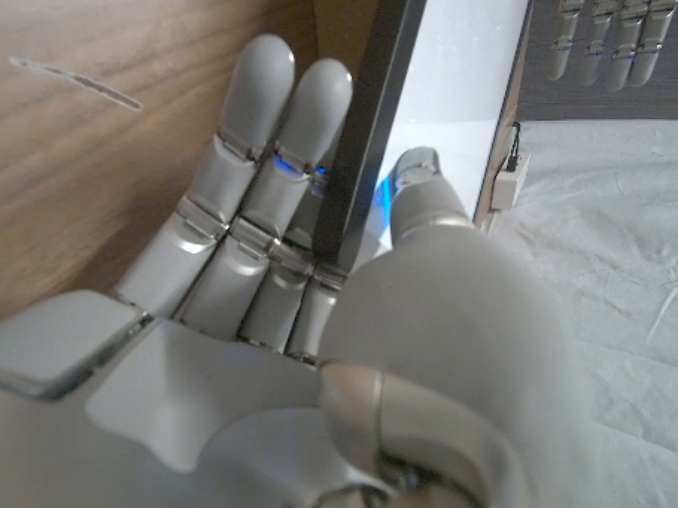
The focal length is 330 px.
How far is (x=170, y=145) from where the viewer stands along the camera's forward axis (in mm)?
133

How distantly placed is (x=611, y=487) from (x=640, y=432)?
0.271ft

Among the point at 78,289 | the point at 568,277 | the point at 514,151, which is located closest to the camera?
the point at 78,289

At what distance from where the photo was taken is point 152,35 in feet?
0.39

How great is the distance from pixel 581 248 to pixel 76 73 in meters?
0.80

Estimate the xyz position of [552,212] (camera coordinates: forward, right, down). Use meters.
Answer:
(0.785, 0.461, -0.084)

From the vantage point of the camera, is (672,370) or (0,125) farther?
(672,370)

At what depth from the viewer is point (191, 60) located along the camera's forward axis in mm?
133

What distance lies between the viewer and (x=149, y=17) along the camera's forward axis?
11.6 centimetres

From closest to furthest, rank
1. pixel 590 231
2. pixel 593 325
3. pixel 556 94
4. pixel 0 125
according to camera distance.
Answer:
pixel 0 125 < pixel 593 325 < pixel 590 231 < pixel 556 94

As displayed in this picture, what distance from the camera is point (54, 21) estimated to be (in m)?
0.09

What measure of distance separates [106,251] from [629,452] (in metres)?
0.57

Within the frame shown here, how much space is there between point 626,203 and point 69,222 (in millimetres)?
961

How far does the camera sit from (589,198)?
799 millimetres

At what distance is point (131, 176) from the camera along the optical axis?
0.12 meters

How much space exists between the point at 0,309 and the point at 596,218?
914mm

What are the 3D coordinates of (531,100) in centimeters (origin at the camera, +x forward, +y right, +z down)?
(110.7, 58.7, -43.9)

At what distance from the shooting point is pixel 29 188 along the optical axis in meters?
0.10

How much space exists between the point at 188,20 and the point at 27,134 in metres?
0.07

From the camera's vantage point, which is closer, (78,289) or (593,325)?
(78,289)

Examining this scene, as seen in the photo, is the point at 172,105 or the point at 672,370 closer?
the point at 172,105

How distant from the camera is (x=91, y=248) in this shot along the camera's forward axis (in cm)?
11.5

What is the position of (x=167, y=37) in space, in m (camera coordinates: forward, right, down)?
(0.123, -0.067, -0.078)
